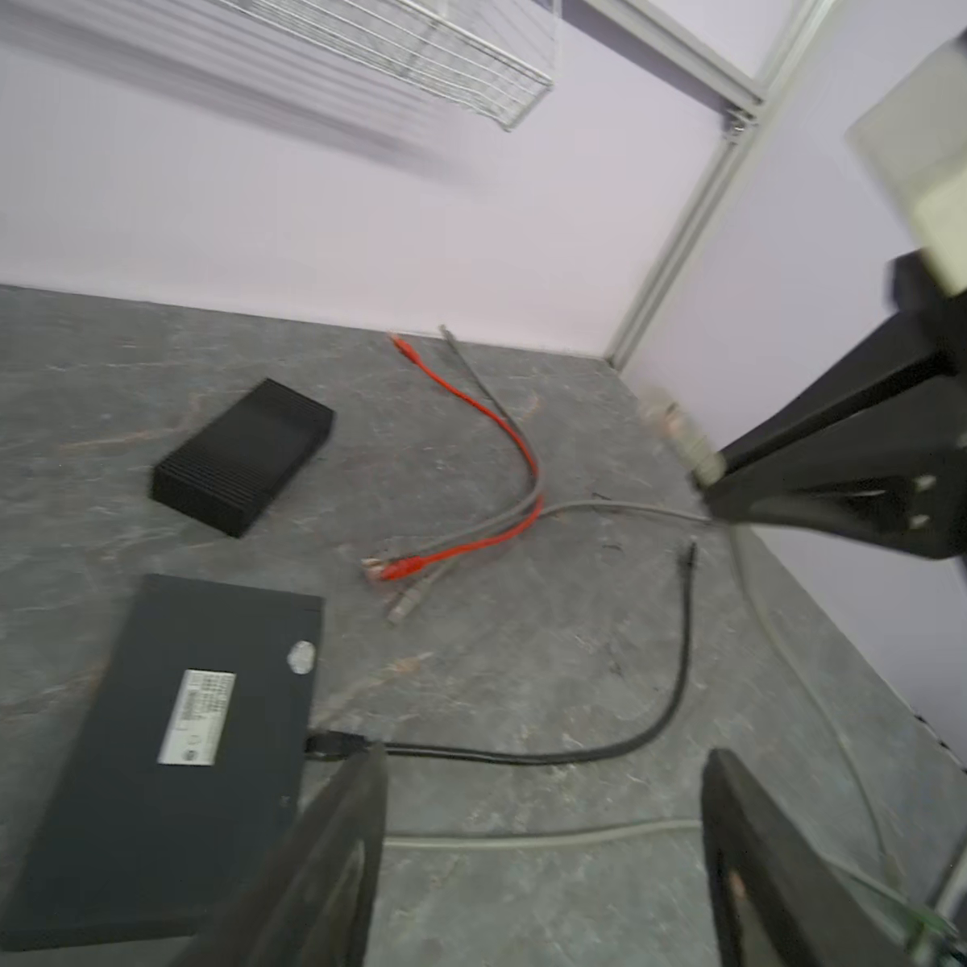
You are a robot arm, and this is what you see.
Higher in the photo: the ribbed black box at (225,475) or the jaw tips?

The ribbed black box at (225,475).

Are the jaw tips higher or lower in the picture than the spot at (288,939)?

Higher.

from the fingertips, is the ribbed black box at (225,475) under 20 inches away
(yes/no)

Yes.

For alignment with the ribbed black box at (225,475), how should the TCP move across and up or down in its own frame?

Left by 8.4 inches, then down by 3.3 inches.

